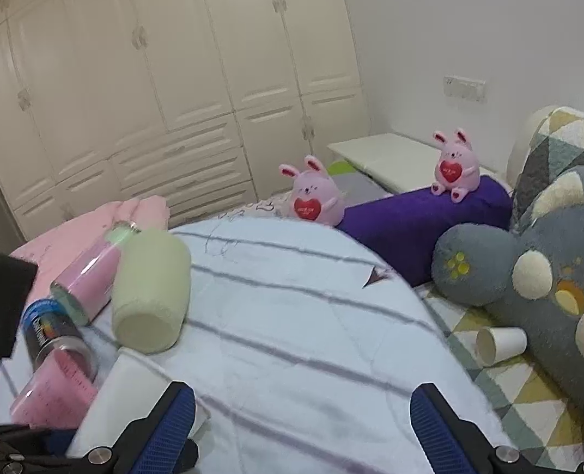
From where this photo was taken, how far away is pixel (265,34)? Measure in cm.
I'd estimate 169.6 centimeters.
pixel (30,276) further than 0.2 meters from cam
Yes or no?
No
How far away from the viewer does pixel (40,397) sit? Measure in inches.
About 6.8 inches.
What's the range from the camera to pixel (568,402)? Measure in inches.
Close to 15.4 inches.
